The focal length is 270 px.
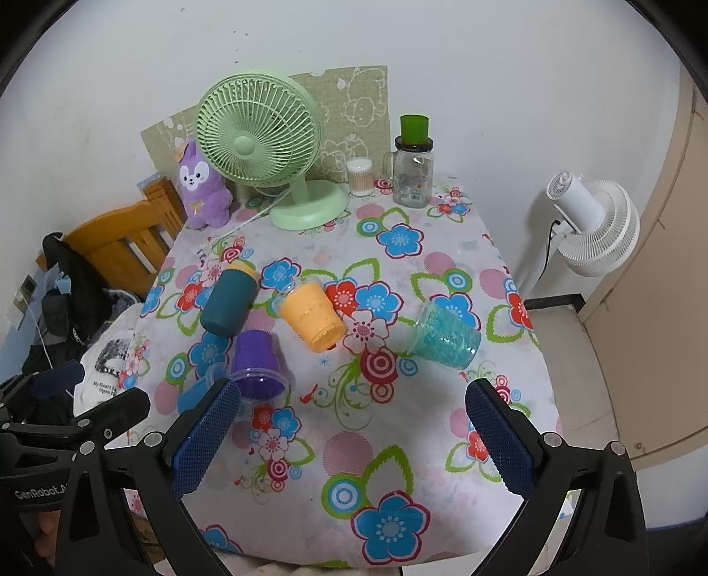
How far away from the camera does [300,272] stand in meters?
0.46

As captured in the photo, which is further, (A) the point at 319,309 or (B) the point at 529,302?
(B) the point at 529,302

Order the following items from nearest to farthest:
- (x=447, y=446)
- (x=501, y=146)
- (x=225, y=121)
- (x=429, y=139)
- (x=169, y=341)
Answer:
1. (x=447, y=446)
2. (x=225, y=121)
3. (x=169, y=341)
4. (x=429, y=139)
5. (x=501, y=146)

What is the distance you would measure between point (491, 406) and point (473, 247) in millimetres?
426

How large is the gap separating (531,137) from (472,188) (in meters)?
0.24

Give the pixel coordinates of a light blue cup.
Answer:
[195,395]

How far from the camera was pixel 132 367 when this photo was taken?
14.68 inches

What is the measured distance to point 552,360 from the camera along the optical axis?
1003mm

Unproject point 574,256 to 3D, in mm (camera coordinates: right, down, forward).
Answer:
(578, -121, 525)

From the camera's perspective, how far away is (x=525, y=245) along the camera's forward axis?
31.64 inches

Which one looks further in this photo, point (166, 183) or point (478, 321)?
point (166, 183)

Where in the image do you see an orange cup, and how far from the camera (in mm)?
(314,317), 332 mm

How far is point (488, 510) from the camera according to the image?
0.22m

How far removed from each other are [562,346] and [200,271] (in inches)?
57.92

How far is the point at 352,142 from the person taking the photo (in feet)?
1.78

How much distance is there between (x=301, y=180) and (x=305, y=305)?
30.5 centimetres

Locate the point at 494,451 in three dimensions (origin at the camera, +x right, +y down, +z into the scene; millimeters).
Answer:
(52, 54, 78)

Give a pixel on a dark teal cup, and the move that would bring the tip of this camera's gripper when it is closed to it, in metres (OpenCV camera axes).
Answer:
(228, 304), offset (-0.183, -0.035, 0.244)

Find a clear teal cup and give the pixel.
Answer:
(445,337)

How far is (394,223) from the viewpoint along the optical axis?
0.51m

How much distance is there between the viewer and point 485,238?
0.46 metres

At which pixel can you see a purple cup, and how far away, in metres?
(259, 363), 0.294 metres
